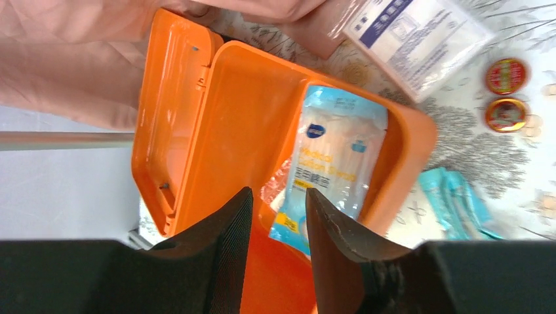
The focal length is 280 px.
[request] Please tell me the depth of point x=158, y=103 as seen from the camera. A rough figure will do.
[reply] 36 centimeters.
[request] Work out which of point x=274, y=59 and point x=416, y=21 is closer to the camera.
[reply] Point x=274, y=59.
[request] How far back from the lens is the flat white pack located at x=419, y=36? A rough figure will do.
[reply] 22 centimeters.
